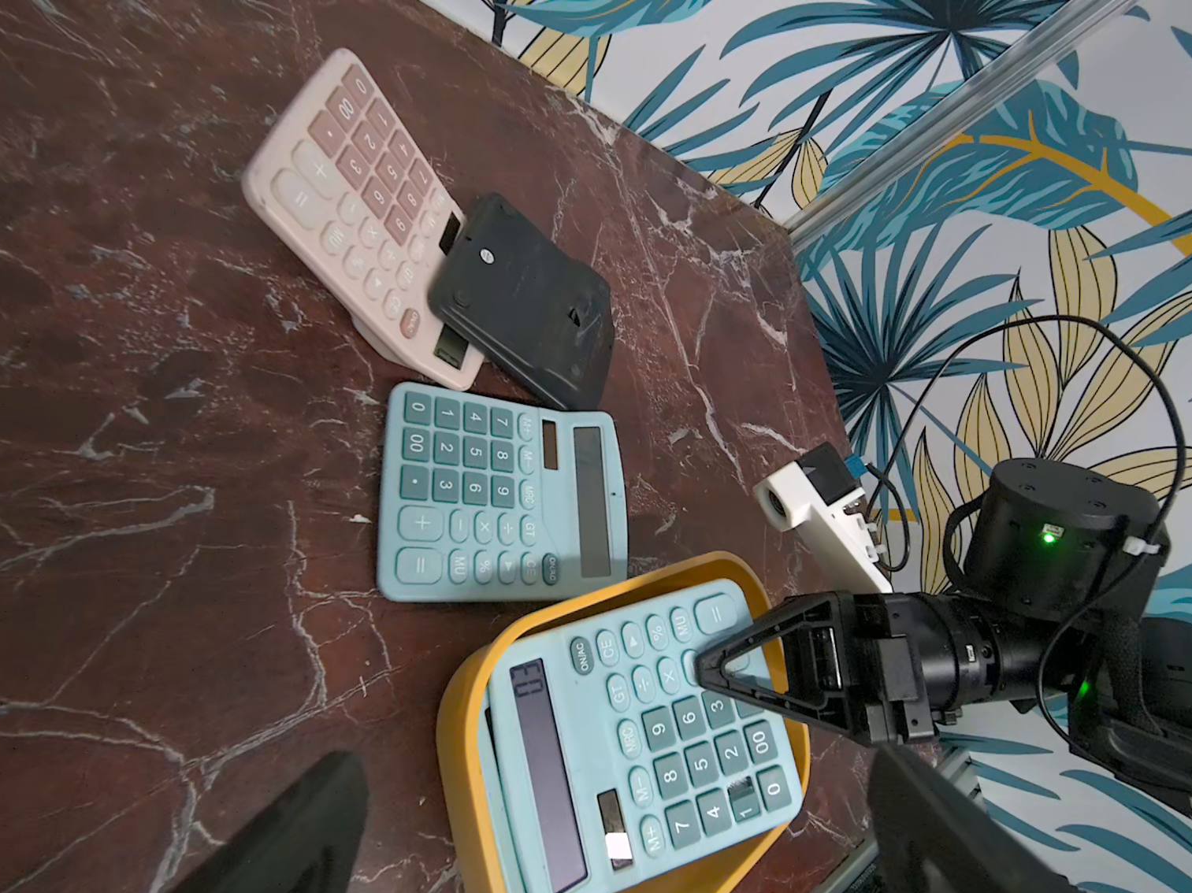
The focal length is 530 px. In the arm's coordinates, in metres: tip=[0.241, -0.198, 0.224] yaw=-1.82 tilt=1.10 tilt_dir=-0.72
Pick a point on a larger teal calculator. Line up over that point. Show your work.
Larger teal calculator: pixel (646, 772)
Going straight down, the gripper lands at: (301, 754)
Offset right in the image: about 0.140 m
Offset up in the image: about -0.009 m
Image right, in the arm's axes = (cos(yaw), sin(yaw)) = (cos(-1.82), sin(-1.82)) = (-0.247, -0.969)
Image up, in the arm's axes = (-sin(yaw), cos(yaw)) = (0.969, -0.247)
Move = offset right * image right + offset up * image up = 0.140 * (-0.247, -0.969) + (-0.009) * (0.969, -0.247) = (-0.043, -0.133) m
Goal = tip + move = (0.241, -0.198) + (-0.043, -0.133) = (0.198, -0.331) m
Distance to move = sqrt((-0.043)^2 + (-0.133)^2) = 0.140 m
Already lined up (within 0.02 m)? 0.140 >= 0.02, so no
